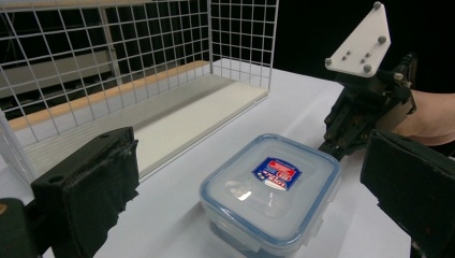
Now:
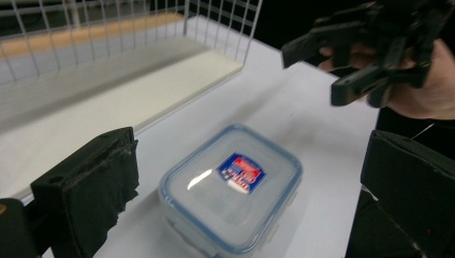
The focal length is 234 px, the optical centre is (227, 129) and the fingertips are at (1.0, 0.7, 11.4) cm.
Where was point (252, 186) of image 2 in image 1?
[289, 183]
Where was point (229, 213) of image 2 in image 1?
[269, 209]
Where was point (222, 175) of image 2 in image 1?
[258, 176]
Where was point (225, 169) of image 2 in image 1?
[261, 171]
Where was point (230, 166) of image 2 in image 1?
[265, 168]
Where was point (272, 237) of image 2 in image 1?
[317, 231]
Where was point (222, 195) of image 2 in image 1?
[260, 193]
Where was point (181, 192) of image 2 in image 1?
[221, 194]
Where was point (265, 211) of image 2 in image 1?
[306, 205]
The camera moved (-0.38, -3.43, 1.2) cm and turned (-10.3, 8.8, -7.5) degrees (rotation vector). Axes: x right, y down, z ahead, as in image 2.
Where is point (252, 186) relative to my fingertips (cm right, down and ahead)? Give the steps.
In image 1: (289, 183)
Lens distortion: small
Without the rotation = (289, 183) rotated by (10.3, -8.8, 7.5) degrees = (246, 144)
Parallax in y = 144 - 186 = -42 px
Pixels from centre = 144 - 129 = 15 px
Depth = (focal length * move down - pixels from centre * move ahead) / parallax = (234 * (-3.43) - 15 * 1.2) / (-42) = (-802.62 - 18) / (-42) = -820.62 / (-42) = 19.5 cm
Right of the camera = (x - centre x) * depth / focal length = (252 - 227) * 19.5 / 234 = 2.1 cm
Down from the camera = (y - centre y) * depth / focal length = (186 - 129) * 19.5 / 234 = 4.8 cm
From the fingertips = (right, down, depth) - fingertips = (2.1, 4.8, 19.5) - (1.0, 0.7, 11.4) = (1.1, 4.1, 8.1) cm
Between the fingers? no
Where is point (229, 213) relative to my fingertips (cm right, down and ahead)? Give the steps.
In image 1: (269, 209)
Lens distortion: small
Without the rotation = (269, 209) rotated by (10.3, -8.8, 7.5) degrees = (224, 166)
Parallax in y = 166 - 213 = -47 px
Pixels from centre = 166 - 129 = 37 px
Depth = (focal length * move down - pixels from centre * move ahead) / parallax = (234 * (-3.43) - 37 * 1.2) / (-47) = (-802.62 - 44.4) / (-47) = -847.02 / (-47) = 18.0 cm
Right of the camera = (x - centre x) * depth / focal length = (229 - 227) * 18.0 / 234 = 0.2 cm
Down from the camera = (y - centre y) * depth / focal length = (213 - 129) * 18.0 / 234 = 6.5 cm
From the fingertips = (right, down, depth) - fingertips = (0.2, 6.5, 18.0) - (1.0, 0.7, 11.4) = (-0.8, 5.8, 6.6) cm
Between the fingers? no
